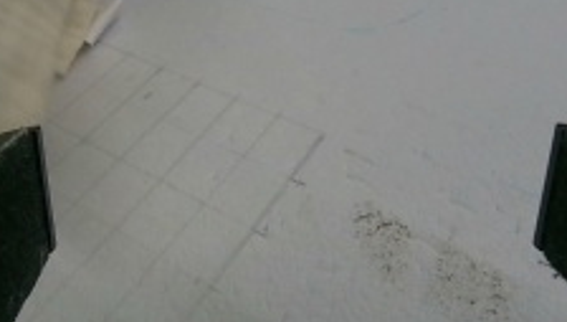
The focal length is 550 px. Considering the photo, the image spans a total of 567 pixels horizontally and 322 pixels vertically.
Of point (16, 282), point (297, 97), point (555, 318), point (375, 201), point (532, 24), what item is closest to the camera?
point (16, 282)

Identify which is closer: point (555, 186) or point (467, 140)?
point (555, 186)

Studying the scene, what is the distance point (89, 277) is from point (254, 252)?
2.02 inches

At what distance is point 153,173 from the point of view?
0.194 m

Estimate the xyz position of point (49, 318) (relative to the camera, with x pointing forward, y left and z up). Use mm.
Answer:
(159, 69, -46)

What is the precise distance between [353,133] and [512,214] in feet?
0.193

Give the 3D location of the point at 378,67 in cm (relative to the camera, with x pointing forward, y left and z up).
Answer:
(22.8, -3.8, 3.9)

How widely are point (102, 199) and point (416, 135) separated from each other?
4.48 inches

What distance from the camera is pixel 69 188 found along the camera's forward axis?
0.189 m

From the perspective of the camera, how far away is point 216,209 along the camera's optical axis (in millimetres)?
184

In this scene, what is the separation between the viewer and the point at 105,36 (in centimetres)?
24.7

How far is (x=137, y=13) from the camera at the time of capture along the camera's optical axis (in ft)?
0.846

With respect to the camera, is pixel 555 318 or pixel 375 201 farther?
pixel 375 201

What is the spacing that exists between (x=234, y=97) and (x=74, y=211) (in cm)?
7.5

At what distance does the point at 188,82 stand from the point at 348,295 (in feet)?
0.360

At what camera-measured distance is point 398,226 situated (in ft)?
0.587

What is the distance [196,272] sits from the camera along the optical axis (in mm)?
169

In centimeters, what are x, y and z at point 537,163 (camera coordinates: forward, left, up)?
(19.5, -8.6, -0.1)

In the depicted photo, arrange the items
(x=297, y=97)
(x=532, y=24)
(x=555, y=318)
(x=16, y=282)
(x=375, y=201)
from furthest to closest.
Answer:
(x=532, y=24), (x=297, y=97), (x=375, y=201), (x=555, y=318), (x=16, y=282)

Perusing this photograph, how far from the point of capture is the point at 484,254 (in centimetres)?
17.3

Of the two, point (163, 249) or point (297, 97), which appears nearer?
point (163, 249)

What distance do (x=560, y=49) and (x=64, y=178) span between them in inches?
7.99

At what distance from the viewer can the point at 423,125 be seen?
20.7 cm
